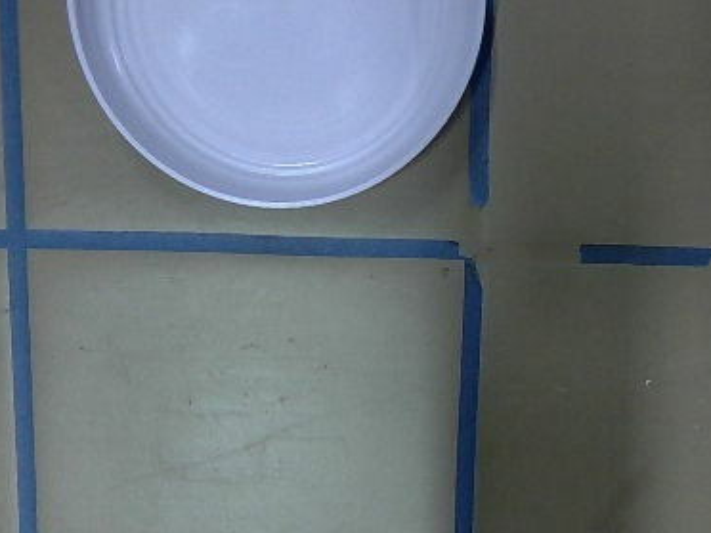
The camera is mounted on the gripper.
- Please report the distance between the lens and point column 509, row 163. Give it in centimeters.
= 46.1
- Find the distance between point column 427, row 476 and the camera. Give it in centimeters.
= 47.9
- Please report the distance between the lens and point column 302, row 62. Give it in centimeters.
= 46.0
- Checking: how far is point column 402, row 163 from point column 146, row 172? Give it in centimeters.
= 13.7
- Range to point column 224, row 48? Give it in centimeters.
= 46.3
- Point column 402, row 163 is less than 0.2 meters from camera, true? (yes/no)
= No
